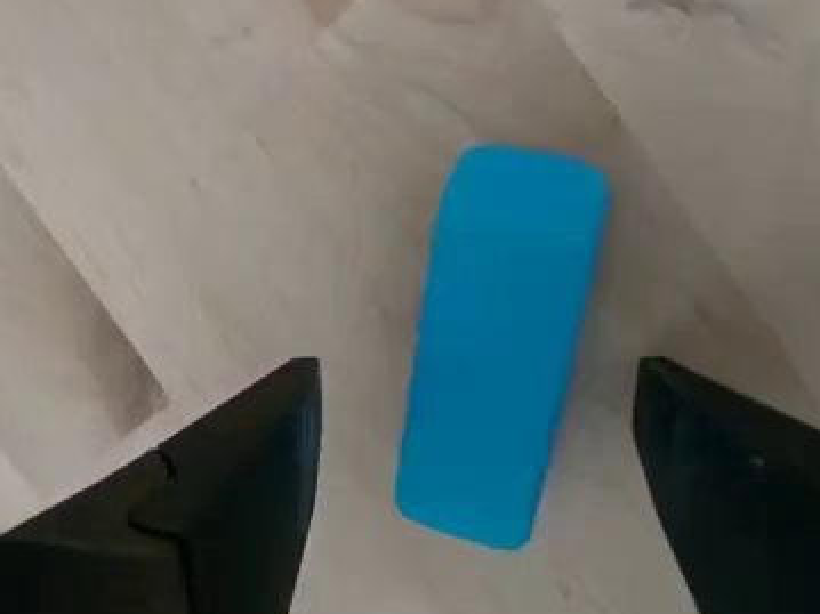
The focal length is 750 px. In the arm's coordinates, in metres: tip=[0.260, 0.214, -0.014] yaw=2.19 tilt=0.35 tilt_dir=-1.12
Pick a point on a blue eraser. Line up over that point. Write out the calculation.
Blue eraser: pixel (503, 341)
Where the gripper would land: (482, 384)
Error right in the picture ≈ 0.005 m
Error up in the picture ≈ 0.011 m
Picture right, in the arm's axes = (cos(yaw), sin(yaw)) = (cos(2.19), sin(2.19)) = (-0.580, 0.814)
Picture up, in the arm's axes = (-sin(yaw), cos(yaw)) = (-0.814, -0.580)
Move = error right · picture right + error up · picture up = 0.005 · (-0.580, 0.814) + 0.011 · (-0.814, -0.580) = (-0.012, -0.002) m
Target = tip + move = (0.260, 0.214) + (-0.012, -0.002) = (0.248, 0.212) m
Distance to move = √((-0.012)² + (-0.002)²) = 0.012 m
Lined up already (within 0.02 m)? 0.012 < 0.02, so yes
